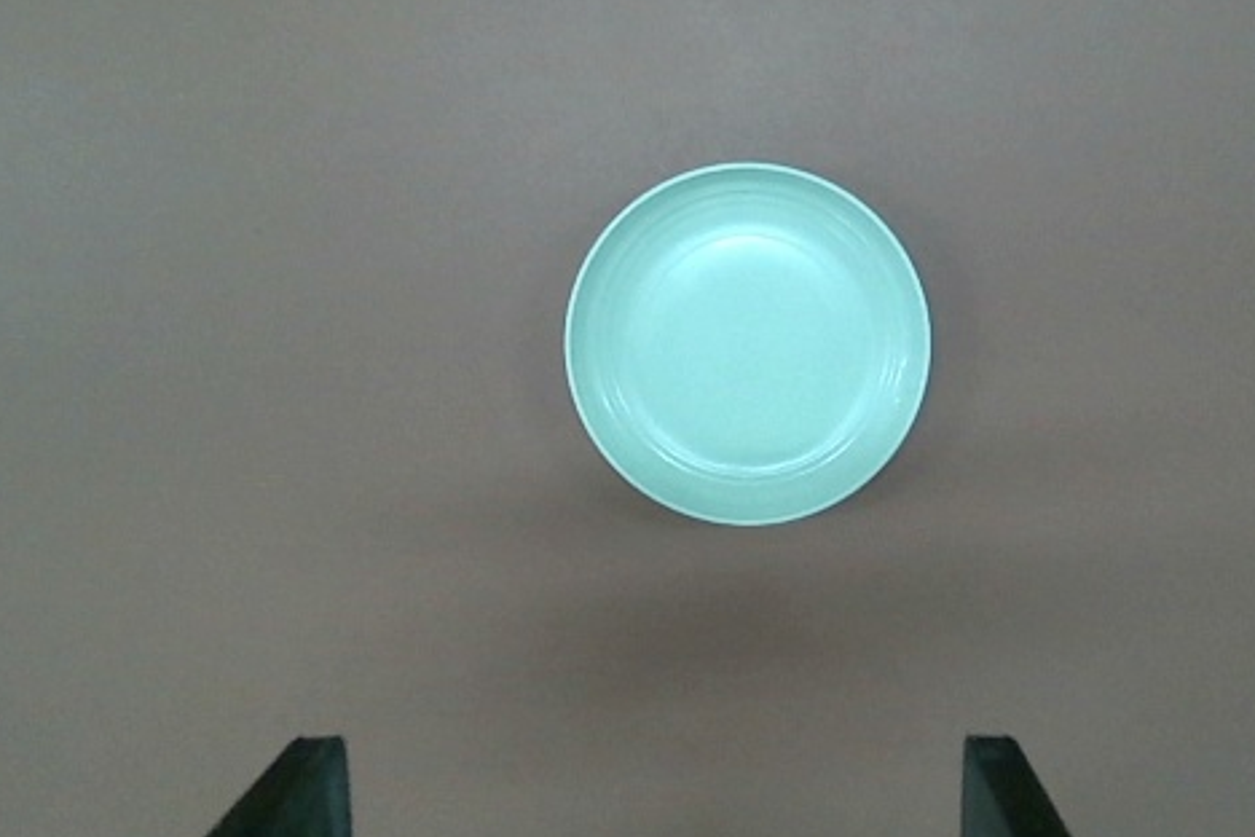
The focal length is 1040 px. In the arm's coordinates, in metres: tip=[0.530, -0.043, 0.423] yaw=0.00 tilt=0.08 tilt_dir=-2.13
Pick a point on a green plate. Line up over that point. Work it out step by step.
Green plate: pixel (749, 320)
Spot straight below the gripper: (740, 355)
Offset right in the image ≈ 0.005 m
Offset up in the image ≈ 0.019 m
Image right, in the arm's axes = (cos(yaw), sin(yaw)) = (cos(0.00), sin(0.00)) = (1.000, 0.000)
Image up, in the arm's axes = (-sin(yaw), cos(yaw)) = (0.000, 1.000)
Move = offset right · image right + offset up · image up = 0.005 · (1.000, 0.000) + 0.019 · (0.000, 1.000) = (0.005, 0.019) m
Target = tip + move = (0.530, -0.043) + (0.005, 0.019) = (0.535, -0.024) m
Distance to move = √(0.005² + 0.019²) = 0.01965 m
Lined up to begin with (within 0.02 m)? 0.01965 < 0.02, so yes
